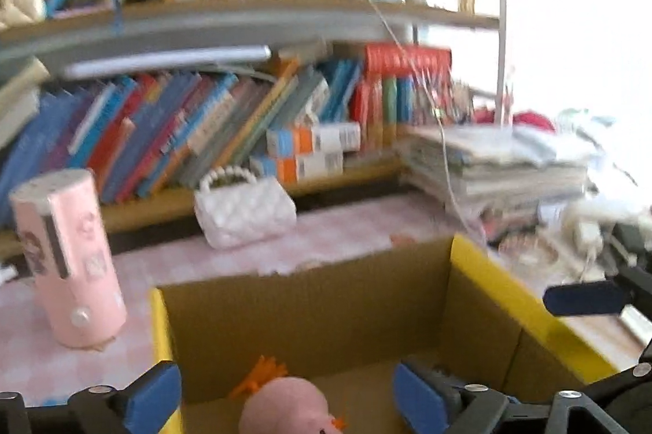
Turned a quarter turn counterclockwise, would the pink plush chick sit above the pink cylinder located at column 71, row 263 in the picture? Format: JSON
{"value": "yes"}
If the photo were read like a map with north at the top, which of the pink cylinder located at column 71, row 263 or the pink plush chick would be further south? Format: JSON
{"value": "the pink plush chick"}
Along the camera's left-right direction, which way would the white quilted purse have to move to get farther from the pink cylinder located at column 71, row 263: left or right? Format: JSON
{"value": "right"}
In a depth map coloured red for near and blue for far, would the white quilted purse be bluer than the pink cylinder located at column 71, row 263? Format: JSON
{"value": "yes"}
